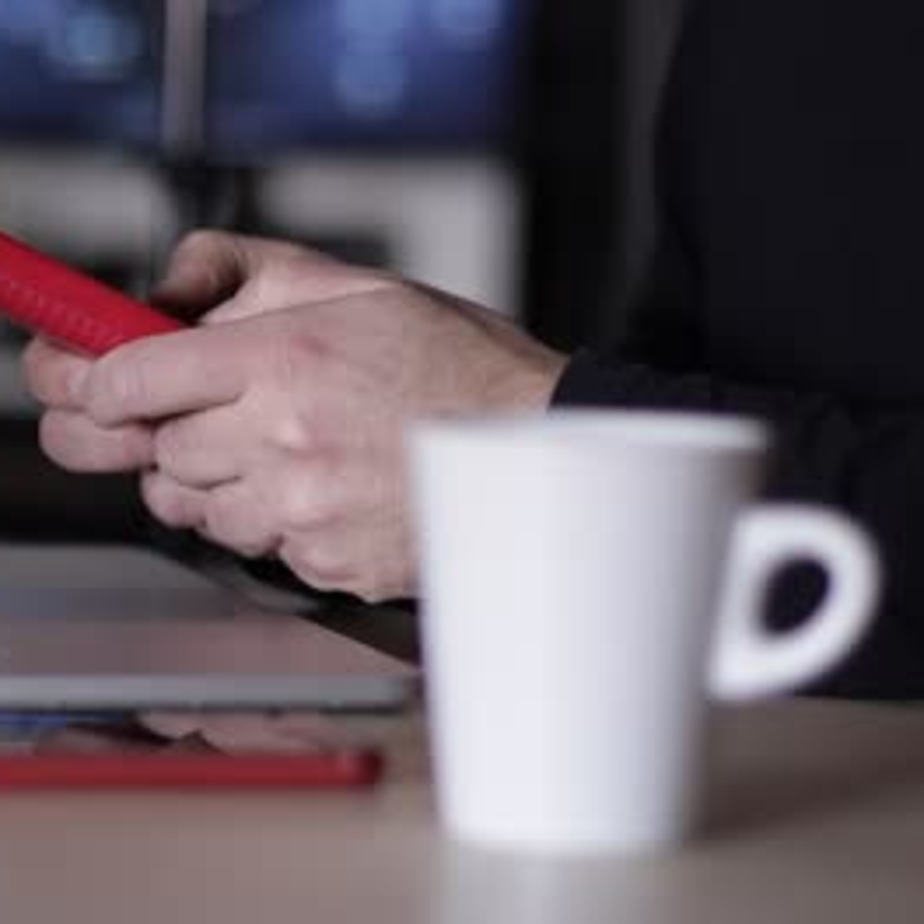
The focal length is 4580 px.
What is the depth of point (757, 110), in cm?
188.0
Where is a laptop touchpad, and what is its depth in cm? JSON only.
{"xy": [99, 586], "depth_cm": 140.6}
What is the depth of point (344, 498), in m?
1.381
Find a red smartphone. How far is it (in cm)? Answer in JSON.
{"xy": [40, 757], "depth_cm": 106.0}
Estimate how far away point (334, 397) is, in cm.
136.8
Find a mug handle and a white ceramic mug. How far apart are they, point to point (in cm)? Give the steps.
Mug handle: at (750, 586), depth: about 100.5 cm
White ceramic mug: at (607, 614), depth: about 98.2 cm
Offset across the image: about 3.4 cm
Depth offset = 100.5 - 98.2 = 2.3 cm
Distance = sqrt(offset across the image^2 + depth offset^2) = sqrt(3.4^2 + 2.3^2) = 4.1 cm
